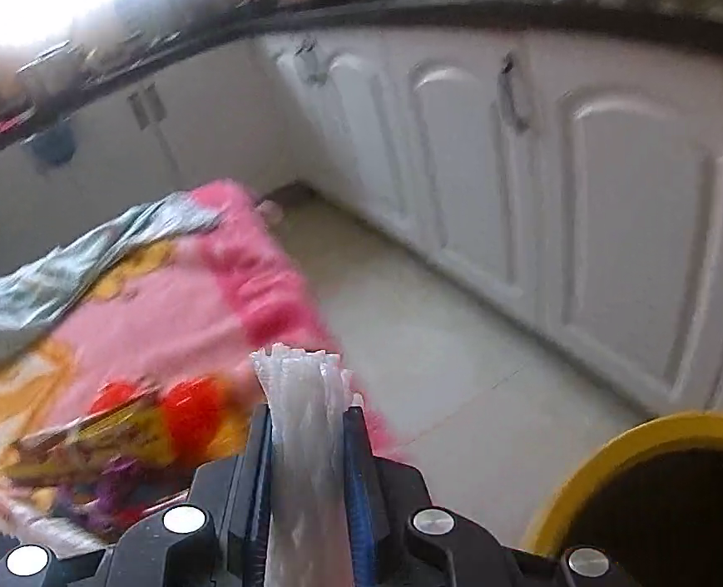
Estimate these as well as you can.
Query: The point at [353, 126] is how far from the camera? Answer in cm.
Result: 131.3cm
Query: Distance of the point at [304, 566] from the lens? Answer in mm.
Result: 101mm
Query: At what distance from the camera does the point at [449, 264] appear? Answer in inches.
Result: 48.0in
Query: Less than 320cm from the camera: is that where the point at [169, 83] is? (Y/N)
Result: Y
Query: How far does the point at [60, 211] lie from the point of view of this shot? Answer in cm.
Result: 149.3cm
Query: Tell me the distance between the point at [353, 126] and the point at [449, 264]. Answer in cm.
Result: 44.9cm
